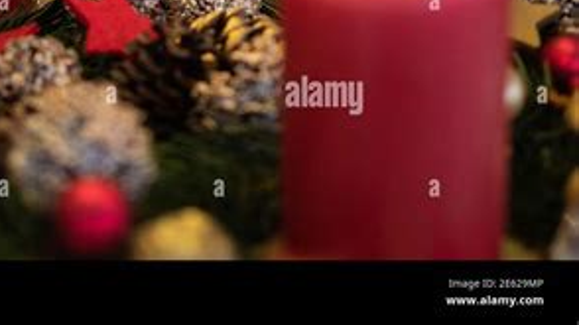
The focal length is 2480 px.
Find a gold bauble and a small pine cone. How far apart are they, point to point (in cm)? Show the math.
Gold bauble: pixel (184, 239), depth ≈ 76.0 cm
Small pine cone: pixel (79, 144), depth ≈ 76.4 cm
Difference in the image plane ≈ 4.3 cm
Depth difference = 76.4 − 76.0 = 0.4 cm
Distance = √(difference in the image plane² + depth difference²) = √(4.3² + 0.4²) = 4.3 cm
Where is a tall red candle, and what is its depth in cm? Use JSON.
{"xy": [392, 77], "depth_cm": 74.7}
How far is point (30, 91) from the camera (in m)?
0.856
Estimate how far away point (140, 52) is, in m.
0.873
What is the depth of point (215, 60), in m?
0.859
